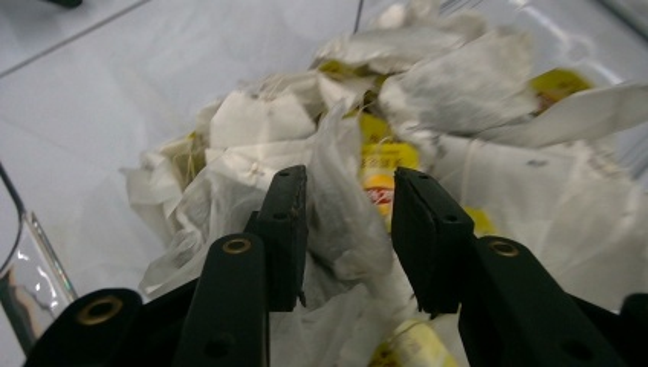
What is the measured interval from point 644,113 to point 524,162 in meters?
0.041

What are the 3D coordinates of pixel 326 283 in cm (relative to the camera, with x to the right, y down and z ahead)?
(0.1, 2.8, 9.2)

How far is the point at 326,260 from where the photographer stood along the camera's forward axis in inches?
3.72

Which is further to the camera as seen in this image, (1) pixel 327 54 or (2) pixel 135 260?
(2) pixel 135 260

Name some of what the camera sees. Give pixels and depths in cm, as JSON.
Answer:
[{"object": "crumpled tea bag", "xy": [344, 207], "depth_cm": 9.5}]

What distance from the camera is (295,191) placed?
84mm

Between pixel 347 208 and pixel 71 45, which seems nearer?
pixel 347 208

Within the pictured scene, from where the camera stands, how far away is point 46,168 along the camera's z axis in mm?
179

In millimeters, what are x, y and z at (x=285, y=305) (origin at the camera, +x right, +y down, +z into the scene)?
(-8, 26, 72)

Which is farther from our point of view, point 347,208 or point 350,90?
point 350,90

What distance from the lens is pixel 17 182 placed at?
17.6 cm

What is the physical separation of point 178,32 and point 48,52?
76 millimetres

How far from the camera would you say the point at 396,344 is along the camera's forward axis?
0.294 ft

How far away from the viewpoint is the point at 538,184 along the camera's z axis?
102 millimetres

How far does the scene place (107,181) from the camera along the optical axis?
0.180 metres

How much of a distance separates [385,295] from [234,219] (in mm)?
48

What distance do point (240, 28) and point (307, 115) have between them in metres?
0.122

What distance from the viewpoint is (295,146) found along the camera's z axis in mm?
124
